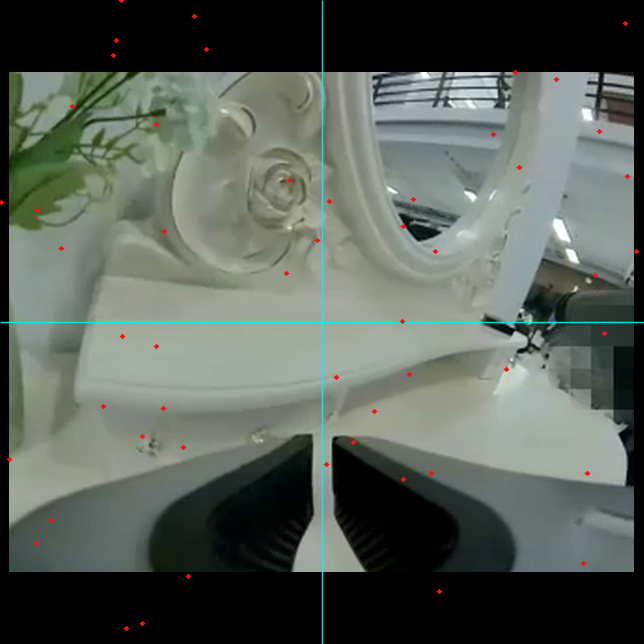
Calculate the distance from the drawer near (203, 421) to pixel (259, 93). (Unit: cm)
23.8 cm
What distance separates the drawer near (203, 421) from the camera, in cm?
14.6 cm
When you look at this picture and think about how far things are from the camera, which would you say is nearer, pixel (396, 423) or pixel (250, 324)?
Pixel (250, 324)
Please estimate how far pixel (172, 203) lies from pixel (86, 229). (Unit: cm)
6.6 cm
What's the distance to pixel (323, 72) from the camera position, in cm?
19.1 cm
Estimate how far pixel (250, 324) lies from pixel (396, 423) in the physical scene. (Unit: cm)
20.9 cm
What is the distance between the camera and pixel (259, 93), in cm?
18.0 cm
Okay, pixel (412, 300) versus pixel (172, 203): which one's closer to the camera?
Pixel (172, 203)
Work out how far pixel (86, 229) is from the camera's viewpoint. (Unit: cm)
16.2 cm
